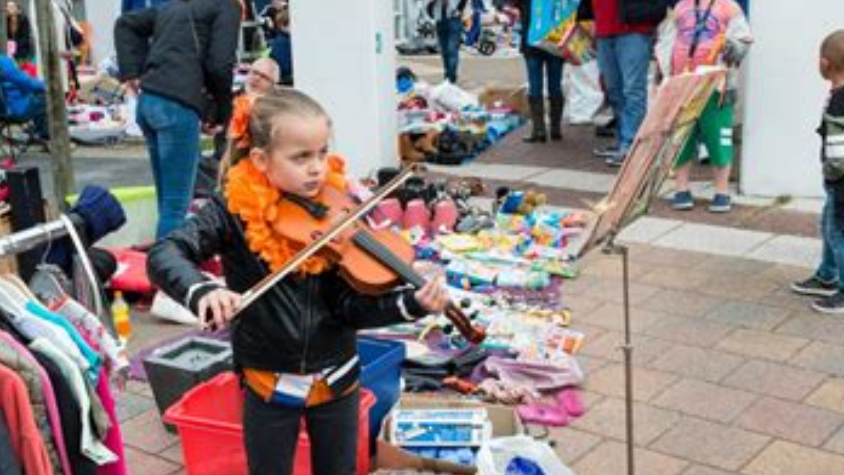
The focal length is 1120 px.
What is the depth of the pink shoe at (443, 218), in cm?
761.3
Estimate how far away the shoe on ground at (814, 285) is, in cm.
619.9
